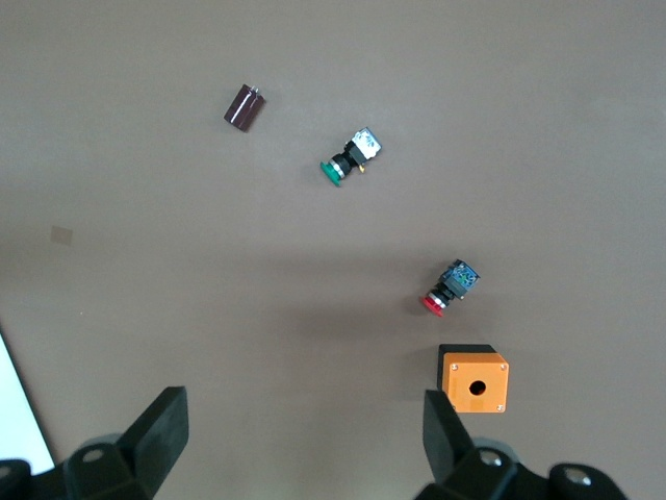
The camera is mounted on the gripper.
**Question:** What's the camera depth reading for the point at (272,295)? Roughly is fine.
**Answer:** Around 58 cm.

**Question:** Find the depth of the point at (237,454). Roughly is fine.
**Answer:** Around 62 cm.

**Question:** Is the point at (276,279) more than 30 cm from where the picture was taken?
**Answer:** Yes.

